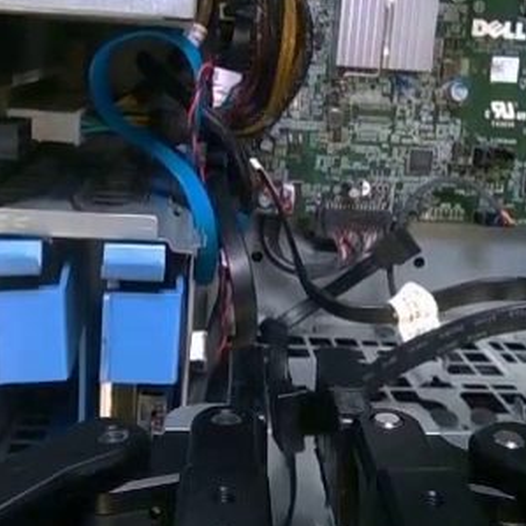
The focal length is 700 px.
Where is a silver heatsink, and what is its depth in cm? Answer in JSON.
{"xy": [389, 21], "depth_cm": 30.6}
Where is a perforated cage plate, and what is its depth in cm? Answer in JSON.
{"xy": [465, 373], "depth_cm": 31.1}
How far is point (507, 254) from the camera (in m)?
0.350
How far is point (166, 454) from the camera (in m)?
0.114
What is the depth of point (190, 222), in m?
0.217
